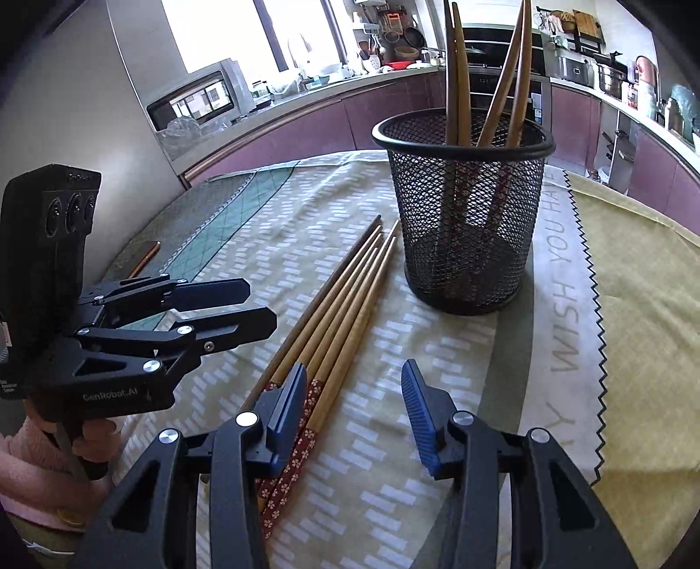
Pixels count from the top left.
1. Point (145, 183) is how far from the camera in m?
In this image, the depth of point (145, 183) is roughly 0.387 metres.
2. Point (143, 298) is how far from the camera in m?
In this image, the depth of point (143, 298) is roughly 0.132 metres.
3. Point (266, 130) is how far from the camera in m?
In this image, the depth of point (266, 130) is roughly 0.669 metres.
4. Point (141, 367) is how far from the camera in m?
In this image, the depth of point (141, 367) is roughly 0.074 metres.
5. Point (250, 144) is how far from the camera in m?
In this image, the depth of point (250, 144) is roughly 0.644 metres.
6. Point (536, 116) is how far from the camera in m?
In this image, the depth of point (536, 116) is roughly 1.286 metres.
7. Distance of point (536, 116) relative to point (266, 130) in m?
Between point (266, 130) and point (536, 116), the distance is 1.977 metres.
